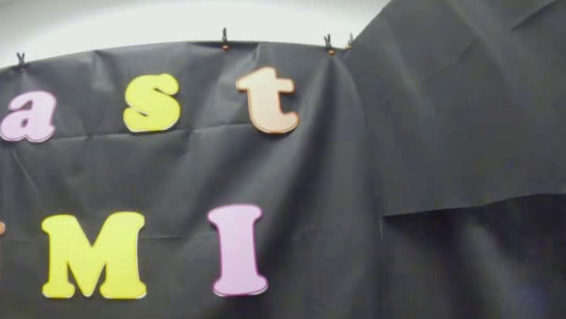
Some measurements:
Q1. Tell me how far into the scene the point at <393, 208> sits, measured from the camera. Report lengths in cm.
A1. 100cm, roughly.

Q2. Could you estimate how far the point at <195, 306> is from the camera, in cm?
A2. 87cm, roughly.

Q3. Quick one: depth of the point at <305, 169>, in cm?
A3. Close to 110cm.

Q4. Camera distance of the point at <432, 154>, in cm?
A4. Around 86cm.

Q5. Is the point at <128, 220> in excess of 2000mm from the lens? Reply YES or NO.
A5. NO

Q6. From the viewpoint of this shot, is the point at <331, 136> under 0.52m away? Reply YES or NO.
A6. NO

